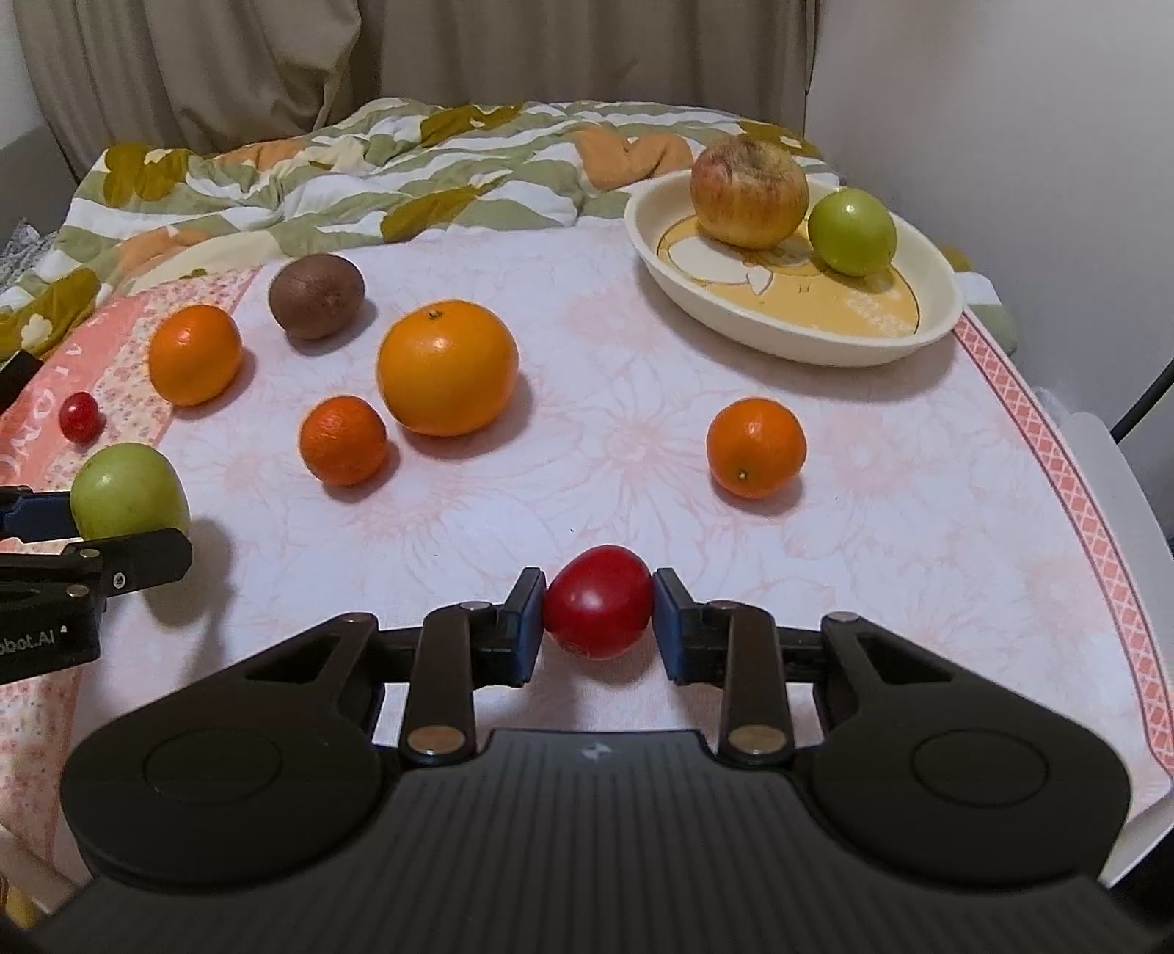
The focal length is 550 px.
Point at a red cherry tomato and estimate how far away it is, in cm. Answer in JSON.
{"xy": [599, 613], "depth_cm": 12.7}
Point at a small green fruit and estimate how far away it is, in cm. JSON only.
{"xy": [852, 232], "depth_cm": 27.2}
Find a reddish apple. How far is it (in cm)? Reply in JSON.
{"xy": [749, 191], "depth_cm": 26.9}
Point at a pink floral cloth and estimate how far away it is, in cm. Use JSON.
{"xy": [918, 514], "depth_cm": 19.9}
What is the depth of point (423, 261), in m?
0.31
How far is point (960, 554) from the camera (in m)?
0.19
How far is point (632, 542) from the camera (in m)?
0.19
